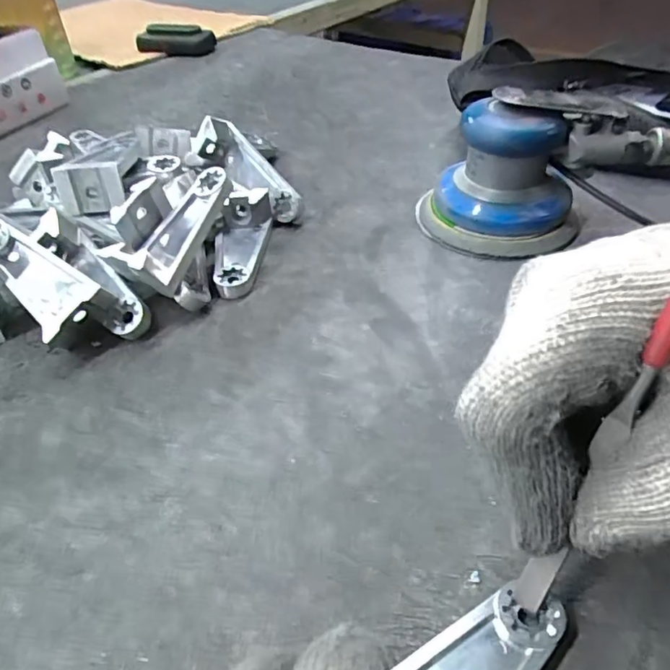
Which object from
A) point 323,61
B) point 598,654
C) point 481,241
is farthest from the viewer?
point 323,61

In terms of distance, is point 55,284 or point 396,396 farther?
point 55,284

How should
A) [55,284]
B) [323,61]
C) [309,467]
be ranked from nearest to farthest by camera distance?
1. [309,467]
2. [55,284]
3. [323,61]

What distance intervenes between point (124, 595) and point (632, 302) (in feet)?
0.710

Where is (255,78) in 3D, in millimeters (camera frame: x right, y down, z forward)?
(-100, -326, 710)

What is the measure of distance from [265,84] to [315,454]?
0.564 m

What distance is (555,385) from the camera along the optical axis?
154mm

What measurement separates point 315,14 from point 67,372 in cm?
92.9

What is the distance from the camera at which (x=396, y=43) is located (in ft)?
5.431

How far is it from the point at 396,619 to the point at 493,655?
37mm

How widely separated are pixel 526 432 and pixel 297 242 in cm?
29.5

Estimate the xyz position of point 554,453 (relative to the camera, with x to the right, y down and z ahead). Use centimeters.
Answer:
(6.3, 3.4, 16.2)

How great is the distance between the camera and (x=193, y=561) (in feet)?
0.780

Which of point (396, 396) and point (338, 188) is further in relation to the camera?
point (338, 188)

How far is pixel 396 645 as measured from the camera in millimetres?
210

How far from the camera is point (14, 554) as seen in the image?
24.5 cm

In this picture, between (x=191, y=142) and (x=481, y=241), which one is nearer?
(x=481, y=241)

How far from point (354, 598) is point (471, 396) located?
10.9cm

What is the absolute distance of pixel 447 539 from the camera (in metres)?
0.241

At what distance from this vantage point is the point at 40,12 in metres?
0.743

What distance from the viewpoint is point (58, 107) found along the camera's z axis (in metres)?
0.645

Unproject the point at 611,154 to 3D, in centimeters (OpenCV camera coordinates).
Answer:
(18.6, -12.2, 37.6)

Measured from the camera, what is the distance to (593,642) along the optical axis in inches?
8.14
